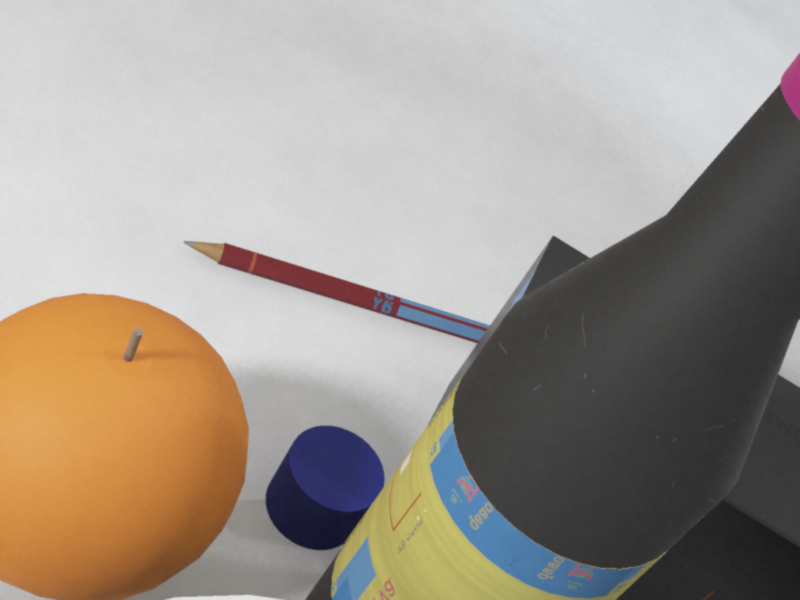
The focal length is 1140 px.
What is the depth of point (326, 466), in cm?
34.8
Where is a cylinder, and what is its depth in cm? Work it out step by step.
Location: (324, 487)
Opposite edges: (287, 537), (358, 436)
Apparent size = sqrt((358 - 287)^2 + (537 - 436)^2) = 123 px
True size: about 3.8 cm
Depth = focal length * true size / apparent size = 1140 * 3.8 / 123 = 35.2 cm
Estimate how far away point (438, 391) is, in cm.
42.3
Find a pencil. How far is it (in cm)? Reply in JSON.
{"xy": [341, 290], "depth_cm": 42.8}
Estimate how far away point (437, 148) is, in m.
0.529
